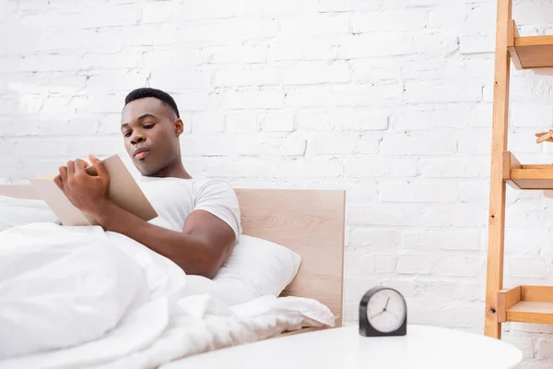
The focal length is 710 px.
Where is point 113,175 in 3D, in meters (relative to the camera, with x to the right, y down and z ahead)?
(-0.37, -0.02, 1.61)

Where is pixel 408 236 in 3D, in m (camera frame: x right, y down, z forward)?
(0.40, 0.16, 2.12)

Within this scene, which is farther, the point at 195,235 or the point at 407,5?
the point at 407,5

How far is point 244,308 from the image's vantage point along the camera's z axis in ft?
4.81

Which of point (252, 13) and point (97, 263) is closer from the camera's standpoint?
point (97, 263)

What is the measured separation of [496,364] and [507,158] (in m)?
0.84

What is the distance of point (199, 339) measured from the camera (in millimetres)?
1123

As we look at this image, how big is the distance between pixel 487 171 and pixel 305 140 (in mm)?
556

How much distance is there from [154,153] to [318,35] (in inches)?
25.8

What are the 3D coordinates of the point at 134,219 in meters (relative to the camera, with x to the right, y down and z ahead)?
(-0.33, 0.08, 1.64)

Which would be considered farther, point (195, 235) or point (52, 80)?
point (52, 80)

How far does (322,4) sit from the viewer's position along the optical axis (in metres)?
2.23

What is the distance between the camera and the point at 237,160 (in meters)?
2.30

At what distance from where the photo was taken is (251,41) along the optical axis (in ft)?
7.54

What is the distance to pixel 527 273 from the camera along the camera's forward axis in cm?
200

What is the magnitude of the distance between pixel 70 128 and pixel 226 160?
1.98ft

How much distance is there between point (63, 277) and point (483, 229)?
134 cm

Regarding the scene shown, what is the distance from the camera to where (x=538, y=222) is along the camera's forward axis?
200 centimetres

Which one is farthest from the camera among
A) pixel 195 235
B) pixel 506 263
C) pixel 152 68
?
pixel 152 68

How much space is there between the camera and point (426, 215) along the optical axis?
6.91ft

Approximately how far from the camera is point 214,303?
1.33 meters

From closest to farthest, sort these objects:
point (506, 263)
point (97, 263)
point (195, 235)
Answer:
point (97, 263)
point (195, 235)
point (506, 263)

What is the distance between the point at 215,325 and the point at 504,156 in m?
0.89
